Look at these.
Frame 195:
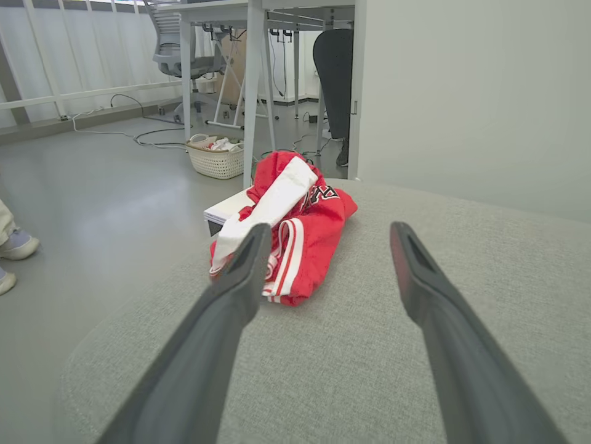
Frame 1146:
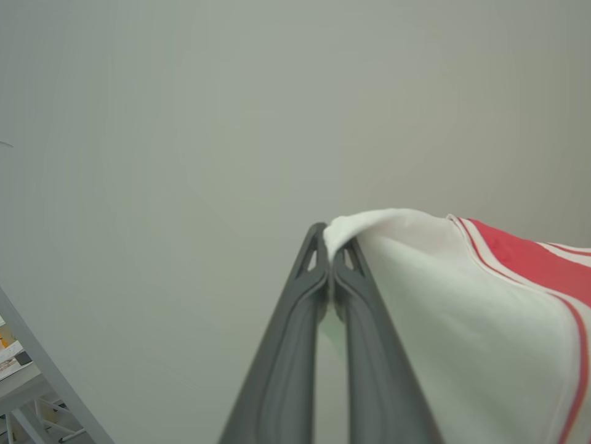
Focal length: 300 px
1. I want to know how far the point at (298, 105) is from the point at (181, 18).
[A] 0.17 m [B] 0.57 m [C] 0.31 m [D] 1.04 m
A
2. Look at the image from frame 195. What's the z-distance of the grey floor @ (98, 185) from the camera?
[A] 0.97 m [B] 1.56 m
B
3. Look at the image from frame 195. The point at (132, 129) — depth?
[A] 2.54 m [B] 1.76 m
A
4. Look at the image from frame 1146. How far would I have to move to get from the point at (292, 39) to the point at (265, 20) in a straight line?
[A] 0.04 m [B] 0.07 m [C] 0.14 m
A
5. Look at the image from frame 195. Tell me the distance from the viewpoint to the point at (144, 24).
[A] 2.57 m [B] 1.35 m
A
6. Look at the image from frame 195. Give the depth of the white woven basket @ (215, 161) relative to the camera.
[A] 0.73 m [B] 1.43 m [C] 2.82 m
B
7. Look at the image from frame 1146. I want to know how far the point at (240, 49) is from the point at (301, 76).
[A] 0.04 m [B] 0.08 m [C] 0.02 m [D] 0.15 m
B
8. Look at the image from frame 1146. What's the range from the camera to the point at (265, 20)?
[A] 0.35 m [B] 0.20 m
A
